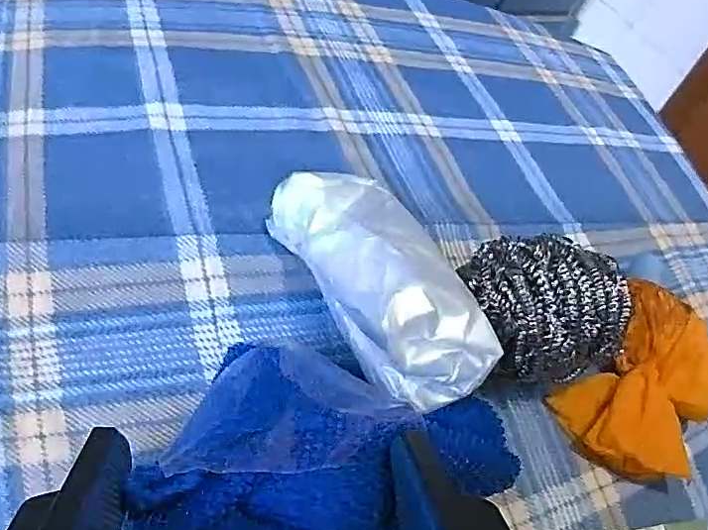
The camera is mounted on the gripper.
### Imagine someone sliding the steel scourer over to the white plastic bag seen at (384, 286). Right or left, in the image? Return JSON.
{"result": "left"}

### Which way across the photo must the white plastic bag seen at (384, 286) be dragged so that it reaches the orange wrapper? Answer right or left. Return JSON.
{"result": "right"}

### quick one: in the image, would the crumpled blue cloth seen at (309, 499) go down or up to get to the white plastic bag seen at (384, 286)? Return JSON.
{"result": "up"}

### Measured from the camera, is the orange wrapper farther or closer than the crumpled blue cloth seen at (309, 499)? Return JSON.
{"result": "farther"}

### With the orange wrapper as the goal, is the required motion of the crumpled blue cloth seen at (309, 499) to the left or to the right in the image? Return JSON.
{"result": "right"}

